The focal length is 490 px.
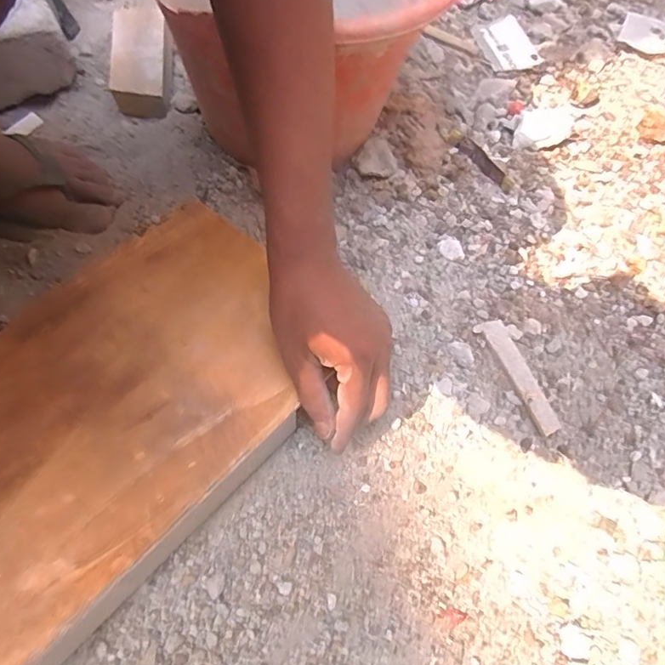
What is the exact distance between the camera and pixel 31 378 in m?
0.369

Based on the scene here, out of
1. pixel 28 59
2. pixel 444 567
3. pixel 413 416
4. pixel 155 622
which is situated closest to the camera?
pixel 155 622

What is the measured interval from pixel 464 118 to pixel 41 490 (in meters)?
0.573

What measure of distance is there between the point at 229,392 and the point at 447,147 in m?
0.378

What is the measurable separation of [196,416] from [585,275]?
40.3 centimetres

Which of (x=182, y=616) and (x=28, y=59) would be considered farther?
(x=28, y=59)

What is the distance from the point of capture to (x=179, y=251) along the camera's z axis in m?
0.442

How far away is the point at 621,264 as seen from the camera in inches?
19.79

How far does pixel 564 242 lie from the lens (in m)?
0.517

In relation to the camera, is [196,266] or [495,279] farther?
[495,279]

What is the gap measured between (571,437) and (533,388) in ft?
0.169

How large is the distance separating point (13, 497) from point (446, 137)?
0.533 meters

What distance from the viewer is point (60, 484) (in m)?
0.324

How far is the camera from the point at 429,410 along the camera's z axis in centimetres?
41.3

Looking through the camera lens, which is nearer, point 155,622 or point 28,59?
point 155,622

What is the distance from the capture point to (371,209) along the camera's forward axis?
52.2 centimetres

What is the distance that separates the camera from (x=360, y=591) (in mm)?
353

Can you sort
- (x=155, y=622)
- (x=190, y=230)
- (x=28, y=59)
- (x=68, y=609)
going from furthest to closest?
(x=28, y=59), (x=190, y=230), (x=155, y=622), (x=68, y=609)

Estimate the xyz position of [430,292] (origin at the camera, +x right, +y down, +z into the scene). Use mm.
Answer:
(95, -38, 474)

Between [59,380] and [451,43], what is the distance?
0.639 meters

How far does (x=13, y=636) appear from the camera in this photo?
0.278 meters

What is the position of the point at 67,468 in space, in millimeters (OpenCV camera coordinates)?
(-183, 94, 330)

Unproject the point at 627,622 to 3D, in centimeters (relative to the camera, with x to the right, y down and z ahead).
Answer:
(21.4, 21.1, 35.6)
